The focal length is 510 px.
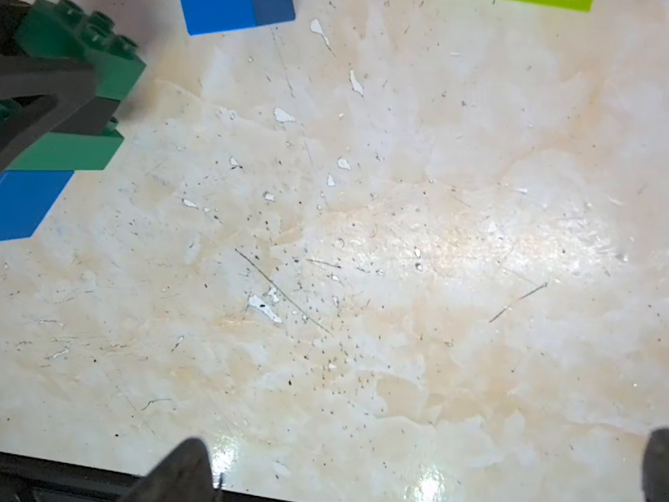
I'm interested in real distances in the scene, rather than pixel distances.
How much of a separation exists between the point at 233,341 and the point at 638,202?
0.230 meters

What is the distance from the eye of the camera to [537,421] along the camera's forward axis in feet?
0.829

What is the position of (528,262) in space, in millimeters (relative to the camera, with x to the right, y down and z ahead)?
(88, 5, 219)

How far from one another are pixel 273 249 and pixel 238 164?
4.5 cm

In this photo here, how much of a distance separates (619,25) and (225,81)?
176 mm

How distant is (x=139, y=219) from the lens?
0.307 metres

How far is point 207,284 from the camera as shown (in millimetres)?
307

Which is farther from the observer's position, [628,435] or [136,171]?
[136,171]

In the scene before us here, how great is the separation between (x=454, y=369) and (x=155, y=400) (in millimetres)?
207

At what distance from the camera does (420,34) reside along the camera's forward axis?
0.197 metres

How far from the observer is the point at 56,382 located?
1.331ft

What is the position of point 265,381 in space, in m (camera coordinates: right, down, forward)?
(-0.037, 0.068, 0.320)

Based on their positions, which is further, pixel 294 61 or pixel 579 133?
pixel 294 61

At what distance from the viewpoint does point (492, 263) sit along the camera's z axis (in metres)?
0.226

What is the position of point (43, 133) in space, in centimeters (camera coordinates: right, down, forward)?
(-10.7, -4.3, 20.9)

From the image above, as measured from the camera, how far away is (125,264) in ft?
1.075

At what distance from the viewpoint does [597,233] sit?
0.655 feet

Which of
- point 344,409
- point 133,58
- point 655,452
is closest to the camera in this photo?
point 655,452

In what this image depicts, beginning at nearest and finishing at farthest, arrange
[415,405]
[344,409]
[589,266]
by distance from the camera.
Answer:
[589,266] → [415,405] → [344,409]

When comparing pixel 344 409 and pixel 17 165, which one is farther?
pixel 344 409

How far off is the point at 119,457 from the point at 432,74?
0.347 meters

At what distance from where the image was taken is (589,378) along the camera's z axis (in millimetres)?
230

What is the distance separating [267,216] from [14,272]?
7.83 inches
